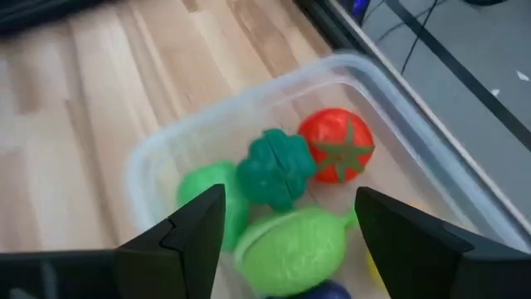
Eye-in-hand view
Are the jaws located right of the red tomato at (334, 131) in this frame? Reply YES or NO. NO
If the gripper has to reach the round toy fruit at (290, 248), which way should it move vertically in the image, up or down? down
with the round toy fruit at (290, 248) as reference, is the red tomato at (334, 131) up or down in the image up
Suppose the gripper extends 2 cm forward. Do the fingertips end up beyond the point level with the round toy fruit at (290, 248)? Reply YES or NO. NO
